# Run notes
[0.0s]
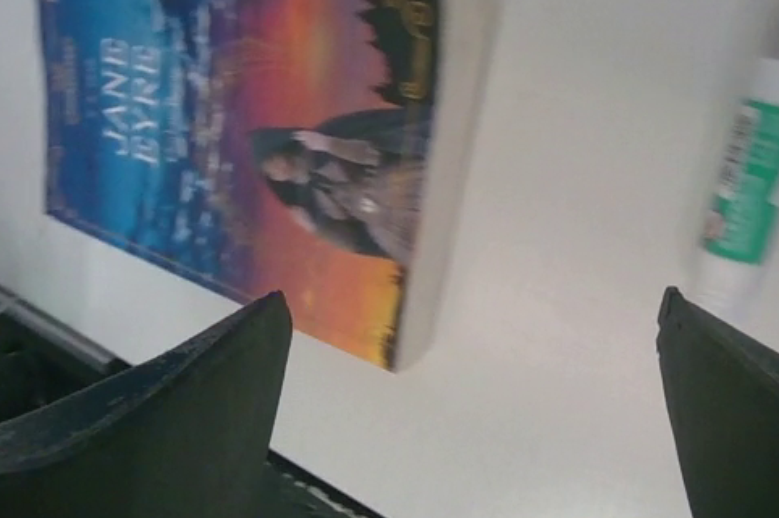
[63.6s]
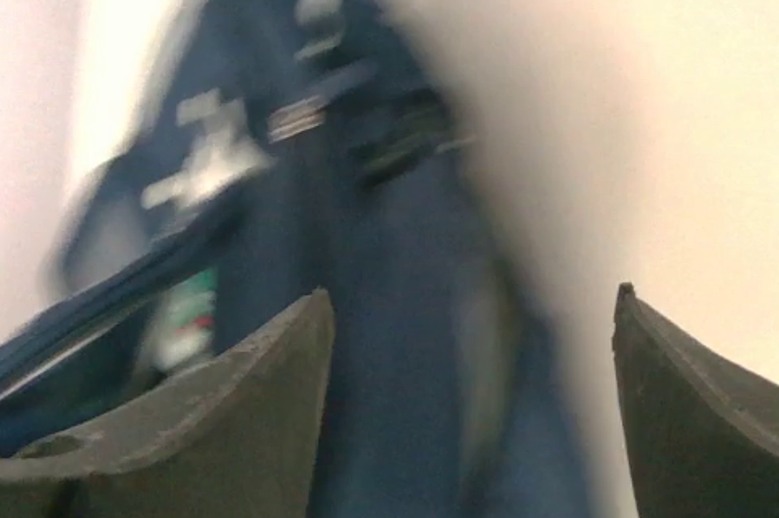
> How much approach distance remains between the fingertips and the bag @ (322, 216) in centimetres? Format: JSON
{"result_cm": 8.9}
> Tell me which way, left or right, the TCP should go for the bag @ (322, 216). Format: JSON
{"result": "left"}
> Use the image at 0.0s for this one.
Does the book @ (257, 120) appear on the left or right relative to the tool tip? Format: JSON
{"result": "left"}
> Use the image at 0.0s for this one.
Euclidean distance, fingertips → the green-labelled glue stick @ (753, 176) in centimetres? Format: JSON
{"result_cm": 11.4}
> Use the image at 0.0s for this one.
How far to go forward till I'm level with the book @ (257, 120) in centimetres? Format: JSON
{"result_cm": 12.2}
